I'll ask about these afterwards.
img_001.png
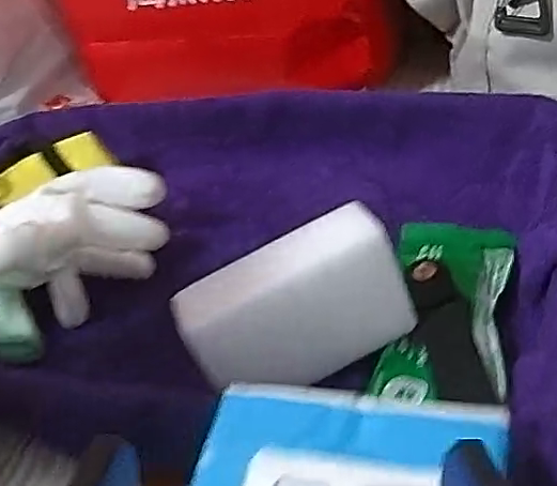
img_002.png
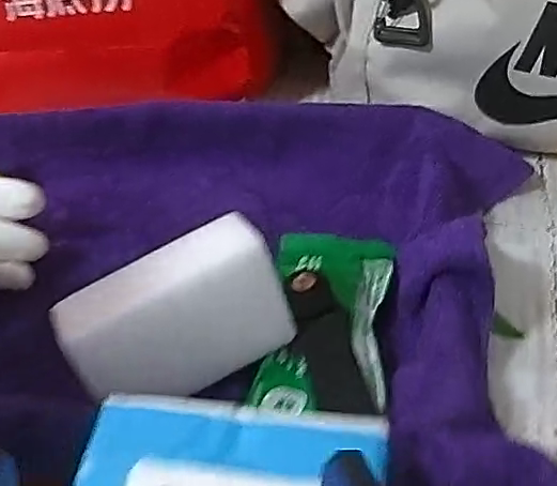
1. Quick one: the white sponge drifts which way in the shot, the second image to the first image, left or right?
right
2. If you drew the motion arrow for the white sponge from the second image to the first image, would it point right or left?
right
